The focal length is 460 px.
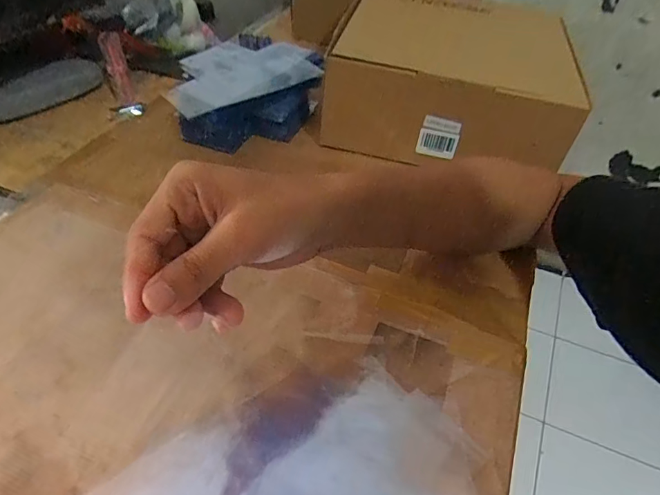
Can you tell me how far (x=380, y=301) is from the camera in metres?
0.371

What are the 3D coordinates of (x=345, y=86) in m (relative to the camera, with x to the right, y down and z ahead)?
(0.016, -0.174, 0.494)

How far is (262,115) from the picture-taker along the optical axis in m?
0.514

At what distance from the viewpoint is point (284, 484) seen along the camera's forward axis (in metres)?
0.269

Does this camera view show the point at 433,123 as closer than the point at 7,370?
No

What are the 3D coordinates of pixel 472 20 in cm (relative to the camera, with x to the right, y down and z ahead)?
(20.0, -31.9, 64.2)

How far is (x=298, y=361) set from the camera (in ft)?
1.083

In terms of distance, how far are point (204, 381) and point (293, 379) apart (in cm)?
6.2

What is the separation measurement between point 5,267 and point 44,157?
187mm

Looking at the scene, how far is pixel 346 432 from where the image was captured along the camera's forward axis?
0.964 ft

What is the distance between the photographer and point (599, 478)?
131.4 centimetres

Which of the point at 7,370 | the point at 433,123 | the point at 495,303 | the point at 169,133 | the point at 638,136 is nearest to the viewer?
the point at 7,370

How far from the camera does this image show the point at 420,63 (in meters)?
0.799

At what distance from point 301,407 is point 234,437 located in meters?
0.046

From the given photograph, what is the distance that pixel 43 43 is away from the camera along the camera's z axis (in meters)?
0.562

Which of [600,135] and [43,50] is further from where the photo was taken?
[600,135]

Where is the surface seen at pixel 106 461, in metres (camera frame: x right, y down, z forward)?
(-0.136, 0.130, 0.278)

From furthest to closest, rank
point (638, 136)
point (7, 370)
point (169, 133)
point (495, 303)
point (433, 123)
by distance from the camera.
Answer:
point (638, 136)
point (169, 133)
point (433, 123)
point (495, 303)
point (7, 370)

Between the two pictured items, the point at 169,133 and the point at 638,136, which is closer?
the point at 169,133

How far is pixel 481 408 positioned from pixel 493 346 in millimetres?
56

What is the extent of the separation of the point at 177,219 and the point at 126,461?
155 millimetres

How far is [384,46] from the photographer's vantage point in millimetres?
758

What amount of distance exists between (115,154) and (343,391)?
386 mm
